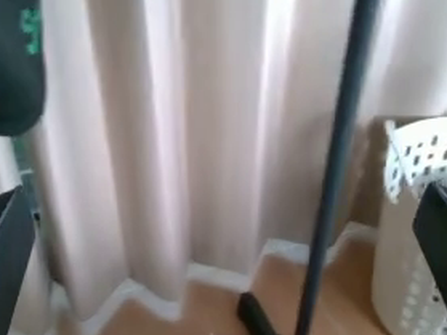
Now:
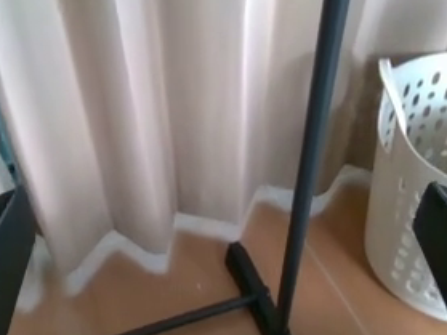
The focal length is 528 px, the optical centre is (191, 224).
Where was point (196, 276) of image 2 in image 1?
[208, 324]
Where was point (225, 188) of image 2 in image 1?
[238, 238]
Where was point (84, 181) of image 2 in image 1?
[105, 230]
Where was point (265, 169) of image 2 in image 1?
[275, 223]
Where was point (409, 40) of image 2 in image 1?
[409, 105]
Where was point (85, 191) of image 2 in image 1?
[106, 239]
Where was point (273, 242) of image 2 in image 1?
[283, 293]
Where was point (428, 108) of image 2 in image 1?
[428, 168]
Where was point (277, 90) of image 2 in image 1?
[288, 148]
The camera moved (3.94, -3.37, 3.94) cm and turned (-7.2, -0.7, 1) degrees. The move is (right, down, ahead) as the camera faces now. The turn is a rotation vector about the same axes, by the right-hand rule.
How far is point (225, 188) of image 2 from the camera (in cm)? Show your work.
Match in image 1: (238, 238)
Lens distortion: small
Without the rotation = (238, 238) rotated by (7.2, 0.7, -1) degrees = (244, 171)
Shift in x = 244 − 225 = 19 px
Pixels from centre = 244 − 191 = 53 px
Depth = (focal length × move right − pixels from centre × move ahead) ÷ shift = (528 × 3.94 − 53 × 3.94) ÷ 19 = (2080.32 − 208.82) ÷ 19 = 1871.5 ÷ 19 = 98.5 cm
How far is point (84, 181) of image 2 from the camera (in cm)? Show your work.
Match in image 1: (105, 230)
Lens distortion: small
Without the rotation = (105, 230) rotated by (7.2, 0.7, -1) degrees = (111, 165)
Shift in x = 111 − 84 = 27 px
Pixels from centre = 111 − 191 = -80 px
Depth = (focal length × move right − pixels from centre × move ahead) ÷ shift = (528 × 3.94 − (-80) × 3.94) ÷ 27 = (2080.32 − (-315.2)) ÷ 27 = 2395.52 ÷ 27 = 88.7 cm
